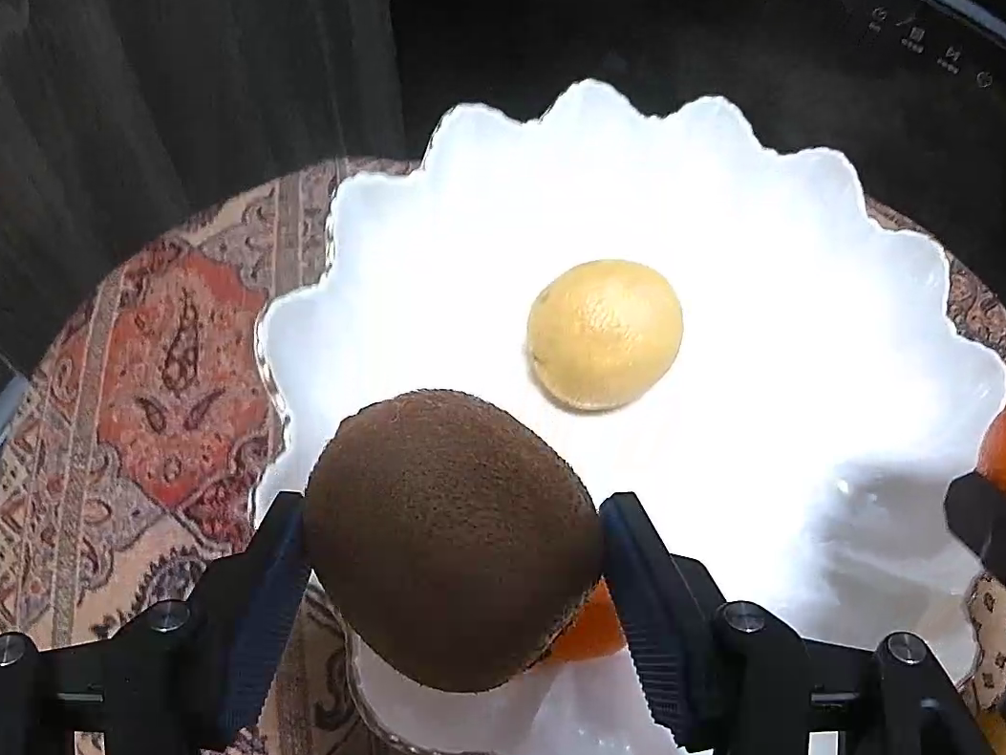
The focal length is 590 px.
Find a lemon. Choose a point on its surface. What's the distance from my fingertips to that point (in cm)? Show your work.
Where the fingertips would meet: pixel (453, 505), depth ≈ 13.1 cm
Lemon: pixel (604, 334), depth ≈ 19.8 cm
Forward = object depth − fingertip depth = 19.8 − 13.1 = 6.7 cm
Right of the fingertips ≈ 5.2 cm
Down from the fingertips ≈ -4.1 cm
Distance = √(forward² + right² + down²) = √(6.7² + 5.2² + (-4.1)²) = 9.4 cm
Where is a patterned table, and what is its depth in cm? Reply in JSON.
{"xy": [158, 392], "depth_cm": 24.9}
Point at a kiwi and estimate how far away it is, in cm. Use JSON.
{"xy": [454, 545], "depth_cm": 9.0}
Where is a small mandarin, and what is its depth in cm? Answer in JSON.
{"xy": [592, 628], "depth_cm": 16.1}
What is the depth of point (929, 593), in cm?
14.6
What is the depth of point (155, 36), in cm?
30.3
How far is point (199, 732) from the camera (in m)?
0.057
